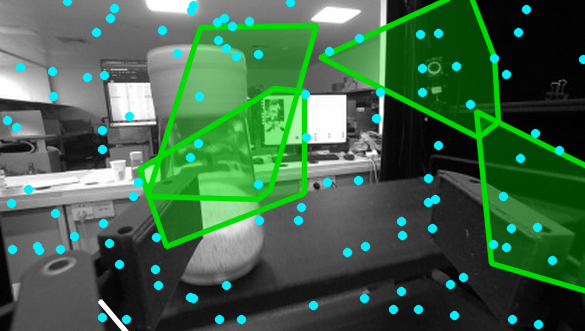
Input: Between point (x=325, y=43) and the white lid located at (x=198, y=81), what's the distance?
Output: Roughly 484 centimeters
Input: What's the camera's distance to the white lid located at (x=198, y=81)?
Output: Roughly 16 centimeters
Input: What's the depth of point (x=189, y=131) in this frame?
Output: Roughly 16 centimeters
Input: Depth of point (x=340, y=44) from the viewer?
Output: Roughly 473 centimeters
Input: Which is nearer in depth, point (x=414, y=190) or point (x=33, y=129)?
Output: Point (x=414, y=190)
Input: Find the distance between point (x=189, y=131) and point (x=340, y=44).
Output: Roughly 502 centimeters
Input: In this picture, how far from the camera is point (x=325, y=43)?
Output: Roughly 460 centimeters
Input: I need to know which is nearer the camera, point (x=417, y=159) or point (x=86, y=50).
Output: Point (x=417, y=159)
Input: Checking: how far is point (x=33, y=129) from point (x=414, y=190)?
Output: Roughly 485 centimeters
